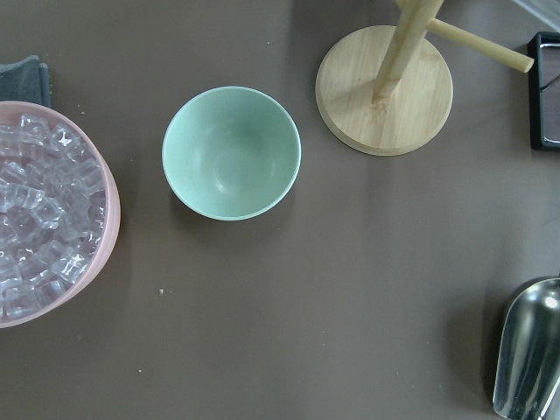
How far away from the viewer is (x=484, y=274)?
42.0 centimetres

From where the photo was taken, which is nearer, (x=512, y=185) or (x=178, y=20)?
(x=512, y=185)

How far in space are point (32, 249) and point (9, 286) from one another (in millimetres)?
40

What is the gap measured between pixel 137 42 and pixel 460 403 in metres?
0.526

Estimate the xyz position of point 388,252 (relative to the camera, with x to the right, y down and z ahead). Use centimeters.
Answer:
(11.3, 4.6, 42.7)

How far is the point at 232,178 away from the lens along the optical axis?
0.432 meters

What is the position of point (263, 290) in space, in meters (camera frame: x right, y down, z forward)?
(-0.018, 0.085, 0.424)

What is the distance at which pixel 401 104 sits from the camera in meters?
0.440

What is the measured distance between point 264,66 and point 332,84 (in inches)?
3.21

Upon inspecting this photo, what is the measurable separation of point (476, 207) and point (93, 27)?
48.4 centimetres

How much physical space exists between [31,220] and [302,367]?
12.04 inches

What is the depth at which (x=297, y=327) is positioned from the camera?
16.41 inches

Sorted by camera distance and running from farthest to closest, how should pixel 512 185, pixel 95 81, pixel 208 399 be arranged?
pixel 95 81, pixel 512 185, pixel 208 399

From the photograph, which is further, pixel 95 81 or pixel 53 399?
pixel 95 81

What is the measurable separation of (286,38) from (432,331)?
1.181ft

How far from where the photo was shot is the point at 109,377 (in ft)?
1.356

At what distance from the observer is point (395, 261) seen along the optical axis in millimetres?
425

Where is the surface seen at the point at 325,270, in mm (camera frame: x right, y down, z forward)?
(46, 65, 426)

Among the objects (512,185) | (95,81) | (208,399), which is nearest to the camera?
(208,399)

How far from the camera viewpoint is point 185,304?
424 mm

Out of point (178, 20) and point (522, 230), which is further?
point (178, 20)

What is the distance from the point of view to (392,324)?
415mm

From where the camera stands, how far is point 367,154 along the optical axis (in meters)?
0.444
